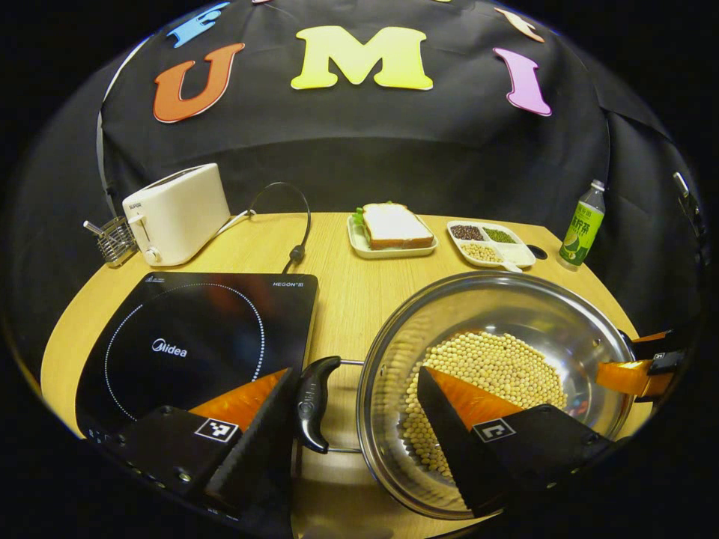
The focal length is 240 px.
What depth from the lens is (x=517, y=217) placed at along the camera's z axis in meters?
0.58

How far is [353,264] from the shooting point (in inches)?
13.83

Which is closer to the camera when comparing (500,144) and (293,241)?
(293,241)

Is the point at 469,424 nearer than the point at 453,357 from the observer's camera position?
Yes

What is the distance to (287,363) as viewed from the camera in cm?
16.1

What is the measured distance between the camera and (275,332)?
18.6 centimetres

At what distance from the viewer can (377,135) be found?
474mm

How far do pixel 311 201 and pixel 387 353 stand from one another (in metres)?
0.51

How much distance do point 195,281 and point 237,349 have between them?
0.13 meters

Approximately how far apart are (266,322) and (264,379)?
0.08 meters

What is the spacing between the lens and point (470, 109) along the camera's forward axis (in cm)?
41.3

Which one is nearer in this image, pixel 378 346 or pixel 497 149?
pixel 378 346

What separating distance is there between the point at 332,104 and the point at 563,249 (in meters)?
0.60

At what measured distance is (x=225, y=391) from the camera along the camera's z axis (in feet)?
0.43

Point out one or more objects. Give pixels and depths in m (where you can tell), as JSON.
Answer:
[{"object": "green bottle", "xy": [580, 225]}, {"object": "sandwich plate", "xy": [393, 229], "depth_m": 0.374}, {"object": "white toaster", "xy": [178, 213], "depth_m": 0.297}, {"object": "black induction cooktop", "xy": [200, 337], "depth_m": 0.170}, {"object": "steel pot", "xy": [548, 311], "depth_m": 0.196}, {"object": "wire utensil rack", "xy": [111, 239]}]

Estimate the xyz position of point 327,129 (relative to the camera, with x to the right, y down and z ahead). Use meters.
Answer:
(-0.074, -0.365, 0.462)

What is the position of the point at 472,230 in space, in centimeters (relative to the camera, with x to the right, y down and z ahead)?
(21.6, -8.5, 41.9)

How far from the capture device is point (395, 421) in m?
0.15
